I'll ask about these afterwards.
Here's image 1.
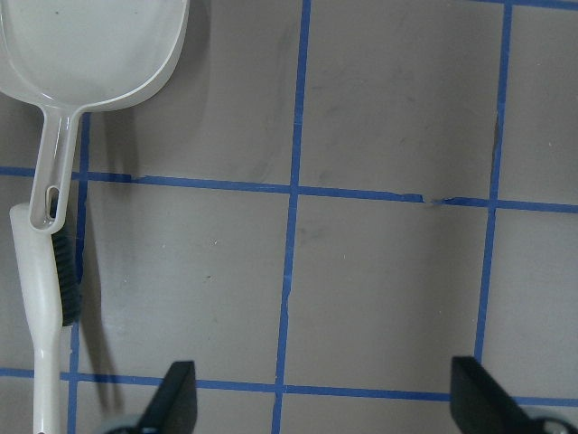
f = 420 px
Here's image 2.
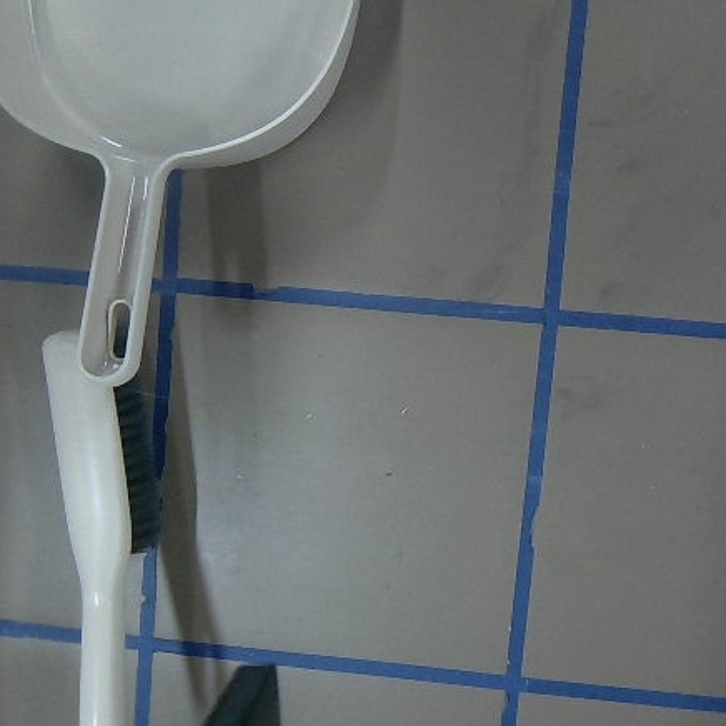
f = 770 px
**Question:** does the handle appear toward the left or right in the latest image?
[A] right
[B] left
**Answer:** B

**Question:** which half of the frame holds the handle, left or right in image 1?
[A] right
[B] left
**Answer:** B

